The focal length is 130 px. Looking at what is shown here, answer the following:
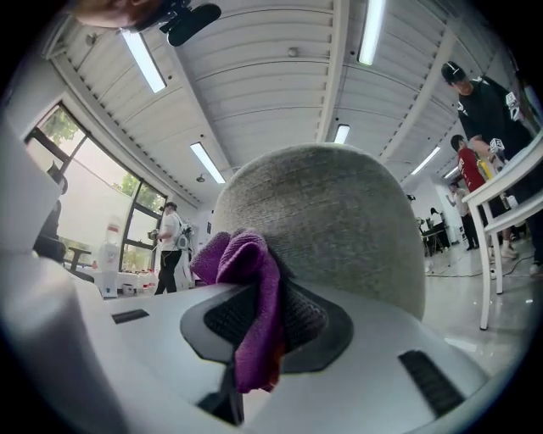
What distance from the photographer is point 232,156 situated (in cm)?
266.0

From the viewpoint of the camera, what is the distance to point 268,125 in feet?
6.656

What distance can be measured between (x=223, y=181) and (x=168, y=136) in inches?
60.23

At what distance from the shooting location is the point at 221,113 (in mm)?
1710

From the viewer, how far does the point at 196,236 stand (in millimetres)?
3595

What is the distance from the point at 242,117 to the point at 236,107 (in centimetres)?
20.7

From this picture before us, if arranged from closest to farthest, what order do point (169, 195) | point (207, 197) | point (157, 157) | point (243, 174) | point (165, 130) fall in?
point (243, 174) < point (165, 130) < point (157, 157) < point (169, 195) < point (207, 197)

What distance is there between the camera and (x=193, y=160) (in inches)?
101.87

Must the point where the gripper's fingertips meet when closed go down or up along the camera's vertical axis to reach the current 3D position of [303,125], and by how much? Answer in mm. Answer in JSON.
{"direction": "up", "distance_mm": 1717}

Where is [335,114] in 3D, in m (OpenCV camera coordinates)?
(1.149, -1.795, 1.796)

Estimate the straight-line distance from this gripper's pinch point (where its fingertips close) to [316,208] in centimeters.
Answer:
7.8

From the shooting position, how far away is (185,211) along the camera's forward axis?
3746 mm

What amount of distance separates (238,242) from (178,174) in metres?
3.875

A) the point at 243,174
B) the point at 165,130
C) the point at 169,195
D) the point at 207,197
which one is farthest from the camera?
the point at 207,197

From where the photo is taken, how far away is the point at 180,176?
2.998 meters

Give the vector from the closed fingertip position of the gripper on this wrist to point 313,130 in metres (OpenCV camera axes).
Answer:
(0.825, -1.700, 2.033)

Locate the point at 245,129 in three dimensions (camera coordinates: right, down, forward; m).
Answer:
(-0.462, -1.580, 2.068)

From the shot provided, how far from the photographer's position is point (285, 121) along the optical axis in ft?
6.485

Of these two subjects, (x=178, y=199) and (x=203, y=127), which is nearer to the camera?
(x=203, y=127)

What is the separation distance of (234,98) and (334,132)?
1.937m

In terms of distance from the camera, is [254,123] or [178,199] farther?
[178,199]

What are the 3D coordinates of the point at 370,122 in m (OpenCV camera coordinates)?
(1.968, -1.848, 1.826)

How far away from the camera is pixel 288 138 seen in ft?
7.623

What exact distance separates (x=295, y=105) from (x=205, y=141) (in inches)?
69.94

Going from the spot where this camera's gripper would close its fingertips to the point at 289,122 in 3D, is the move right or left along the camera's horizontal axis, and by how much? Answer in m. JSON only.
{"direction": "right", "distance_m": 0.344}

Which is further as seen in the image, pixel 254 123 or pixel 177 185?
pixel 177 185

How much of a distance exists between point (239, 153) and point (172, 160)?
64.12 inches
